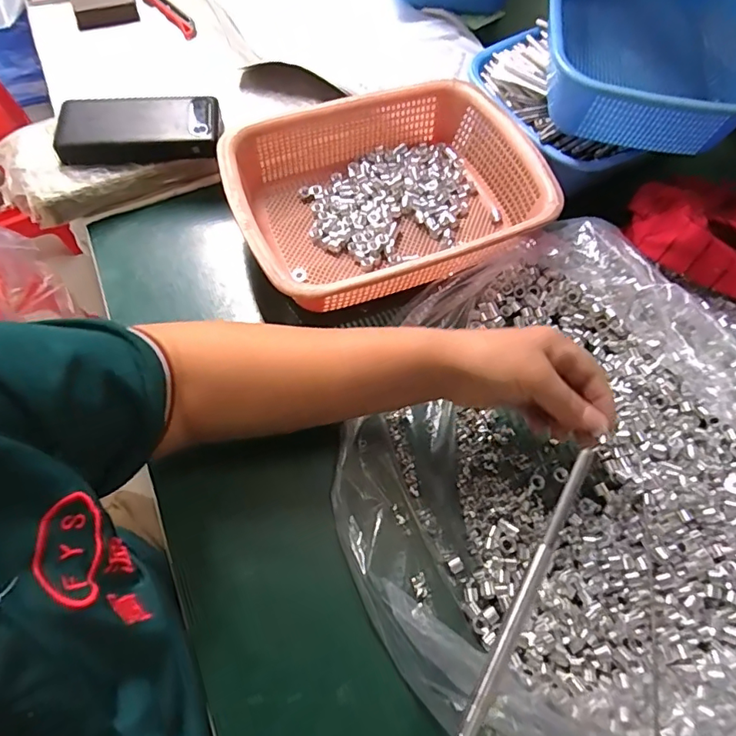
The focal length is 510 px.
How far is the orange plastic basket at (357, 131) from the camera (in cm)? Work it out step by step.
Edges: (241, 232), (537, 148)
Actual size ≈ 30.3 cm
Size in the image = sqrt((537 - 241)^2 + (232 - 148)^2) = 308 px
Depth = focal length * actual size / size in the image = 510 * 30.3 / 308 = 50.2 cm
